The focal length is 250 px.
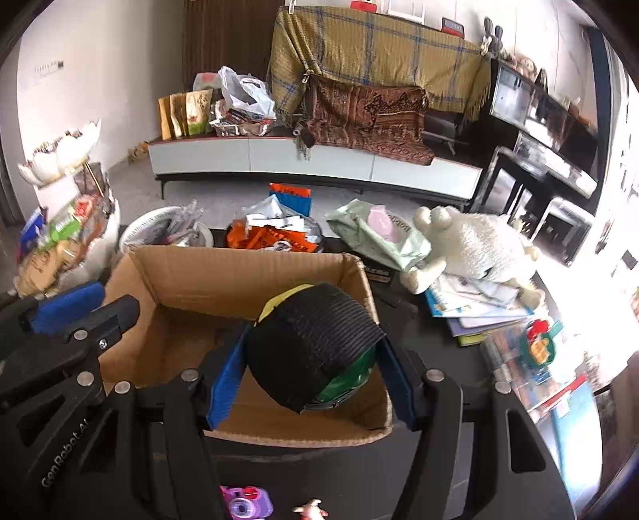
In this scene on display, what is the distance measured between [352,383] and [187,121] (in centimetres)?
149.1

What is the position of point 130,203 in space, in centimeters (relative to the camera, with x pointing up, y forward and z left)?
(41.2, 137.5, 131.5)

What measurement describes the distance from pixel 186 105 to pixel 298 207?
121.6cm

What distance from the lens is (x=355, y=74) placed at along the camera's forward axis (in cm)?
102.5

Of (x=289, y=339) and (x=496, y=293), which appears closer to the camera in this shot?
(x=289, y=339)

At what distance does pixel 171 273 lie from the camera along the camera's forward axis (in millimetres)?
218

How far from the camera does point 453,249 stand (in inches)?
13.51

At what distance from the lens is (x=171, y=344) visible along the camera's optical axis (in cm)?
26.3

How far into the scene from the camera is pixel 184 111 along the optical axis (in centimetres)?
106.5

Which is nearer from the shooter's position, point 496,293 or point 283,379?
point 283,379

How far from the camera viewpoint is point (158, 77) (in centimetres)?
197.2

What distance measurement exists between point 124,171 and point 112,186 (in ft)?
1.136

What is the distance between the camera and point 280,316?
9.3 cm

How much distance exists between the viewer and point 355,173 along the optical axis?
3.982 feet

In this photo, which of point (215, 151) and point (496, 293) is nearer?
point (496, 293)

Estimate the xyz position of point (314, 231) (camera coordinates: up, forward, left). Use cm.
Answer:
(4.0, 34.5, -0.2)

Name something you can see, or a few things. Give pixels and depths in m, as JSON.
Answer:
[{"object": "black-wrapped roll", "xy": [312, 352], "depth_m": 0.085}, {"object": "cardboard box", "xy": [256, 272], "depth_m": 0.219}]

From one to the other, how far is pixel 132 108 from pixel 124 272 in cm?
297.1
